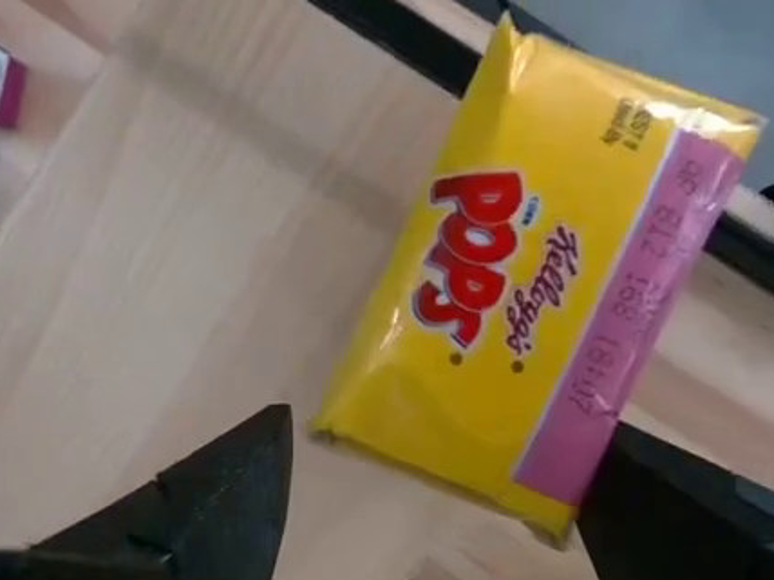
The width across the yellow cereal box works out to 38 millimeters.
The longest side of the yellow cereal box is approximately 63 millimeters.
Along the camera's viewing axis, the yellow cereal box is 80 millimeters out.
